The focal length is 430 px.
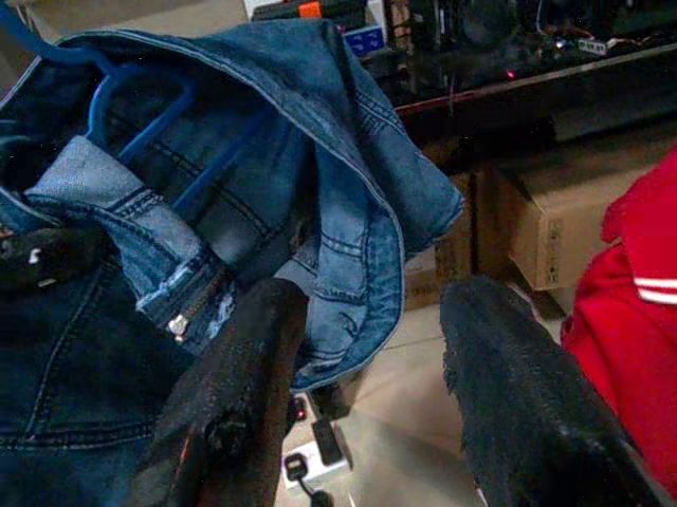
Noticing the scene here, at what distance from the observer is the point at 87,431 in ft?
0.839

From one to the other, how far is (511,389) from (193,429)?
0.156 feet

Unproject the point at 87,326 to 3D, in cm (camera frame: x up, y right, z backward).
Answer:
(-4.7, -15.2, -25.7)

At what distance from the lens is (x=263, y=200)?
1.044 feet

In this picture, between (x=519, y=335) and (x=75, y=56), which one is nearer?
(x=519, y=335)

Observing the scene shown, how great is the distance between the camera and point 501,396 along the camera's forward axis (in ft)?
0.226

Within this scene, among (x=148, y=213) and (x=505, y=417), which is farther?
(x=148, y=213)

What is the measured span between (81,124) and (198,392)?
0.253 meters

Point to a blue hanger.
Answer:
(136, 94)

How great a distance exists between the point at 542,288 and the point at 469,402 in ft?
2.894

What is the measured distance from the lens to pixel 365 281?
0.313 metres

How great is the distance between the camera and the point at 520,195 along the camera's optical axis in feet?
2.806

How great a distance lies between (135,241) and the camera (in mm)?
244

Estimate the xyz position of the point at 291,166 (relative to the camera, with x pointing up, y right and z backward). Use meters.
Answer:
(0.063, -0.036, -0.325)

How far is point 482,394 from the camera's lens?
7.5 centimetres

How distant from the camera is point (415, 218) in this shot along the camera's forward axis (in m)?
0.368

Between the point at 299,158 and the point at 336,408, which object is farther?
the point at 336,408
